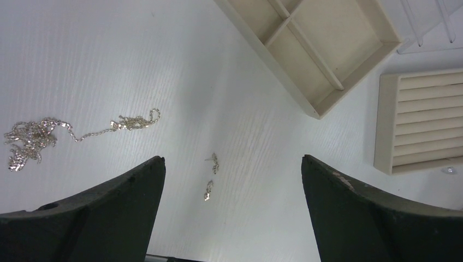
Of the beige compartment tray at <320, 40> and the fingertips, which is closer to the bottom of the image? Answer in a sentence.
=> The fingertips are nearer the bottom of the image than the beige compartment tray at <320, 40>.
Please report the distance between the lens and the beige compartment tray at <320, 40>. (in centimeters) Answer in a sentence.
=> It's roughly 27.7 cm from the lens.
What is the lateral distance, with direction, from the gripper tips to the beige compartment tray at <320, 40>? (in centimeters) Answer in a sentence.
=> It comes to 10.4 cm to the right.
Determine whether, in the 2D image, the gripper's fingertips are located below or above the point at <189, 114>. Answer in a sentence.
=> The gripper's fingertips appear below the point at <189, 114> in the 2D image.
